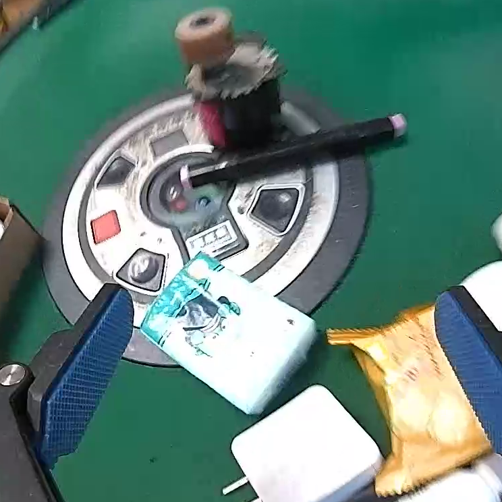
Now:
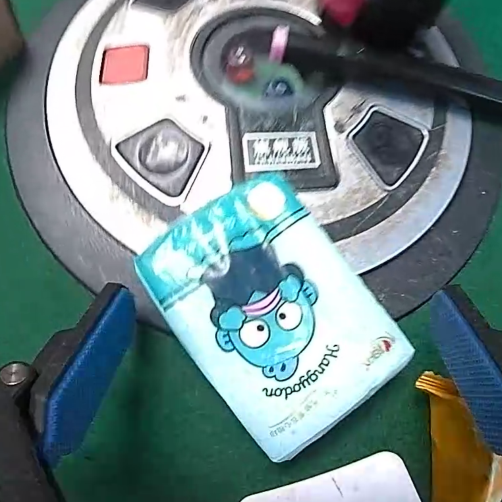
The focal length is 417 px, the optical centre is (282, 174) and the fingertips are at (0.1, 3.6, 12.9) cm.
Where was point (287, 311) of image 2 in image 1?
[226, 323]
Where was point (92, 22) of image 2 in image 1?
[77, 208]
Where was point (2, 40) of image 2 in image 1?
[27, 238]
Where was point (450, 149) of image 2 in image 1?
[321, 190]
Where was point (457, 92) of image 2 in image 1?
[314, 151]
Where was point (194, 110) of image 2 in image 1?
[153, 238]
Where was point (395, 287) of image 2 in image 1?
[304, 292]
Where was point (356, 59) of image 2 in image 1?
[234, 165]
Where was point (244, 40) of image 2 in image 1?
[171, 182]
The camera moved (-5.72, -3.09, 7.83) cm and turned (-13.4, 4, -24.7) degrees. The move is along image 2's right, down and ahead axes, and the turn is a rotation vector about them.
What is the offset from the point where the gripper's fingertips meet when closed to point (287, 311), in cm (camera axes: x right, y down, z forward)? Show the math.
In image 1: (226, 323)
Lens distortion: small
Without the rotation = (226, 323) rotated by (13.4, -4, 24.7) degrees = (165, 183)
Parallax in y = 183 - 311 = -128 px
Pixels from centre = 183 - 174 = 9 px
Depth = (focal length * move down - pixels from centre * move ahead) / parallax = (417 * (-3.09) - 9 * 7.83) / (-128) = (-1288.53 - 70.47) / (-128) = -1359 / (-128) = 10.6 cm
Right of the camera = (x - centre x) * depth / focal length = (287 - 282) * 10.6 / 417 = 0.1 cm
Down from the camera = (y - centre y) * depth / focal length = (311 - 174) * 10.6 / 417 = 3.5 cm
From the fingertips = (right, down, depth) - fingertips = (0.1, 3.5, 10.6) - (0.1, 3.6, 12.9) = (0.0, -0.1, -2.3) cm
Would the fingertips close on that exact spot? yes
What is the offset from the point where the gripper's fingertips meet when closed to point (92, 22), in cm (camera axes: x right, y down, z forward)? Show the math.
In image 1: (77, 208)
Lens distortion: too large to triangulate
Depth by eye ≈ 16.6 cm
Right of the camera ≈ -8.6 cm
Down from the camera ≈ -6.9 cm
From the fingertips = (right, down, depth) - fingertips = (-8.6, -6.9, 16.6) - (0.1, 3.6, 12.9) = (-8.7, -10.5, 3.7) cm
Would the fingertips close on that exact spot? no
